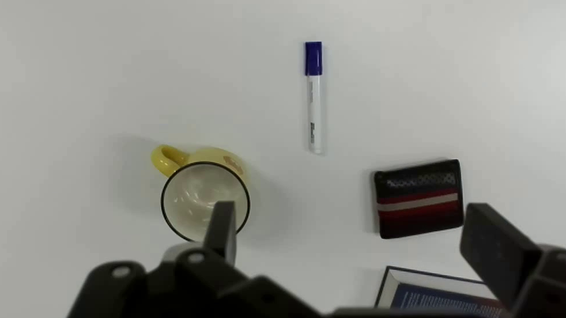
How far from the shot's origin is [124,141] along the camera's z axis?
0.517m

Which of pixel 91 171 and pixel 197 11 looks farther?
pixel 91 171

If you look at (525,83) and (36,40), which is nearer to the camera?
(36,40)

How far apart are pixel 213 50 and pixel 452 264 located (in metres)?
0.422

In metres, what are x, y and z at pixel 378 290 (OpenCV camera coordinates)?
(0.132, 0.183, 0.588)

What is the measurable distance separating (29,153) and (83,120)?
83 millimetres

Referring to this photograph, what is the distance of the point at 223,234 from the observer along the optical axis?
0.426 feet

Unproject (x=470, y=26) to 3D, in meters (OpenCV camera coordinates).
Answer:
(0.216, -0.153, 0.499)

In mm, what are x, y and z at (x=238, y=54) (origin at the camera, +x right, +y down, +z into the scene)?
(-52, -122, 495)

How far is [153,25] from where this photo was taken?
1.579ft

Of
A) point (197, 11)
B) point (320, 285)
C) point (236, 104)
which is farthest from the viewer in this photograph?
point (320, 285)

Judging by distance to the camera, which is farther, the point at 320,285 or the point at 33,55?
the point at 320,285

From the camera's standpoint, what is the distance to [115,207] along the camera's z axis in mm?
540

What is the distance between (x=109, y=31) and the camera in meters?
0.481

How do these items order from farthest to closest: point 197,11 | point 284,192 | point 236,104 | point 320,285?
point 320,285
point 284,192
point 236,104
point 197,11

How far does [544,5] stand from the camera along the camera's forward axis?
49.7cm

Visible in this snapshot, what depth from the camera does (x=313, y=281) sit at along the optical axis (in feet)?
1.907

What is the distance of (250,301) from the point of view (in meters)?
0.090

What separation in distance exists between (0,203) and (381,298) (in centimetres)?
51.5

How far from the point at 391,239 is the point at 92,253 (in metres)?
0.400

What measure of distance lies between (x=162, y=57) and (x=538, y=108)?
458 mm

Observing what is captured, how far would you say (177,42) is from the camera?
48.8cm

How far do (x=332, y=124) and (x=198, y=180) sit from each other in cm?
17.7
